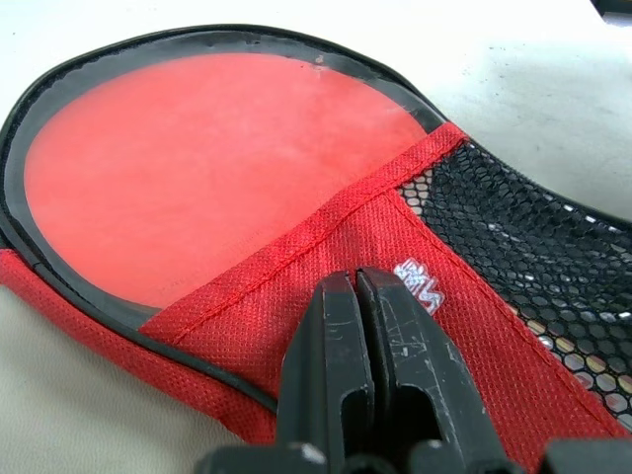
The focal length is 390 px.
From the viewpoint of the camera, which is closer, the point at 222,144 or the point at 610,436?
the point at 610,436

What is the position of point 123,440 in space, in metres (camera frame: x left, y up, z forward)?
(0.047, -0.050, 0.095)

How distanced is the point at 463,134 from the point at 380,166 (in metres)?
0.03

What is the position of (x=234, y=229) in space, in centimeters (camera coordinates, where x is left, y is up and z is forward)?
(2.6, 0.3, 12.2)

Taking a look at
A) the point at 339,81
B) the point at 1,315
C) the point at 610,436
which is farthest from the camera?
the point at 339,81

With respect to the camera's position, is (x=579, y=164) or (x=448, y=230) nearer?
(x=448, y=230)

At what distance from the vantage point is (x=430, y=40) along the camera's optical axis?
264 millimetres

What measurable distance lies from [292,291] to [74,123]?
112 millimetres

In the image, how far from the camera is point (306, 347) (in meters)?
0.07

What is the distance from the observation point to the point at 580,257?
114 mm

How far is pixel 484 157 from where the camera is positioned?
0.14 m

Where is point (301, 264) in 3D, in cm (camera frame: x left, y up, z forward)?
(0.4, -0.7, 11.0)

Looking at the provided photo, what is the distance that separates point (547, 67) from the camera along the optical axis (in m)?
0.25

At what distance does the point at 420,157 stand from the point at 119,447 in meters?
0.12

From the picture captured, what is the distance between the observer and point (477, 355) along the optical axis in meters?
0.09

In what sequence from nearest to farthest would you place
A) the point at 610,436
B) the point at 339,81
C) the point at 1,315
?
the point at 610,436 < the point at 1,315 < the point at 339,81

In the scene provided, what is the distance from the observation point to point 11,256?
10.3cm

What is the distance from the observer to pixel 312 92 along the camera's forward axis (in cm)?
17.0

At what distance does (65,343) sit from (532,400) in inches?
4.61

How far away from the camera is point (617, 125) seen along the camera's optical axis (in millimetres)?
211

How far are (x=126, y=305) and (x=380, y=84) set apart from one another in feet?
0.45

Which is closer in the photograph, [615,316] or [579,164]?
[615,316]
